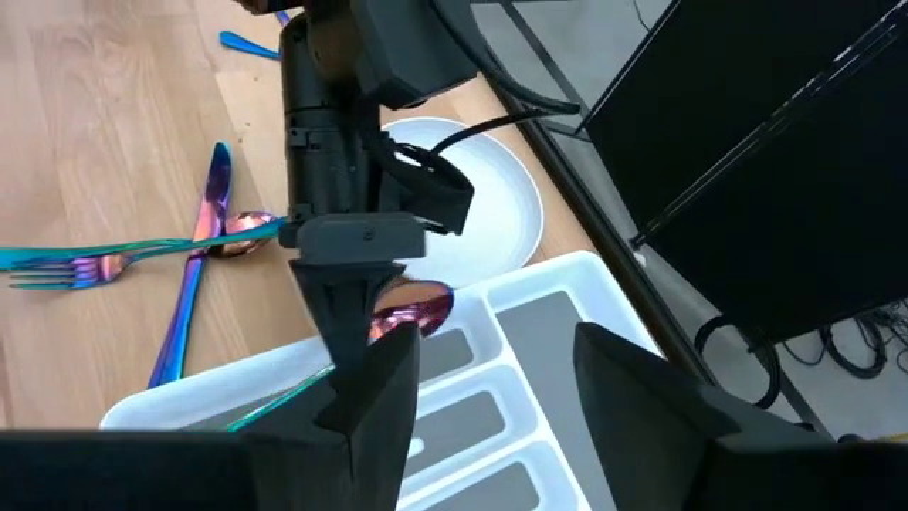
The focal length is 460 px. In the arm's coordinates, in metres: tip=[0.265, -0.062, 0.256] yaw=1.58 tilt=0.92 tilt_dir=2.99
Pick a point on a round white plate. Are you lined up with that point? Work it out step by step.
Round white plate: at (497, 200)
Where the gripper would land, going straight down: (394, 470)
Offset right in the image ~ 0.086 m
Offset up in the image ~ 0.256 m
Image right, in the arm's axes = (cos(yaw), sin(yaw)) = (cos(1.58), sin(1.58)) = (-0.009, 1.000)
Image up, in the arm's axes = (-sin(yaw), cos(yaw)) = (-1.000, -0.009)
Move = offset right * image right + offset up * image up = 0.086 * (-0.009, 1.000) + 0.256 * (-1.000, -0.009) = (-0.257, 0.084) m
Goal = tip + move = (0.265, -0.062) + (-0.257, 0.084) = (0.008, 0.022) m
Distance to move = sqrt((-0.257)**2 + 0.084**2) = 0.270 m
Lined up (within 0.02 m)? 0.270 >= 0.02, so no
